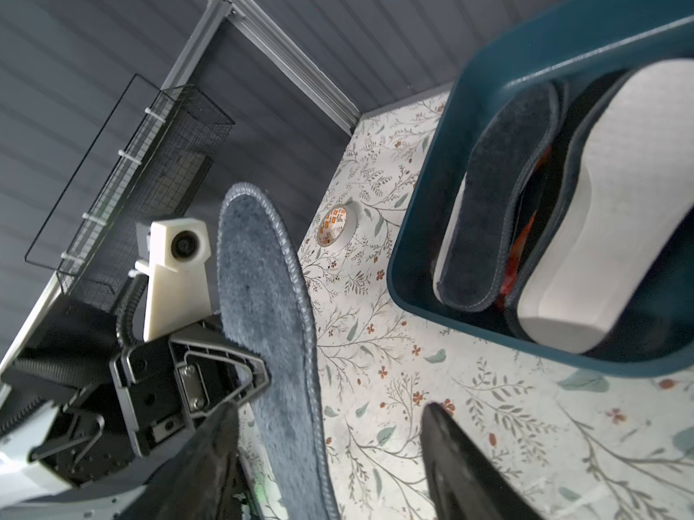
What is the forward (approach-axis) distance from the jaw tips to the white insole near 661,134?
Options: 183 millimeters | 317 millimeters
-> 183 millimeters
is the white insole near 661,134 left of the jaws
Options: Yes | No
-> No
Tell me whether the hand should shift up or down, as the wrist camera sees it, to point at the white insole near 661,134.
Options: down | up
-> up
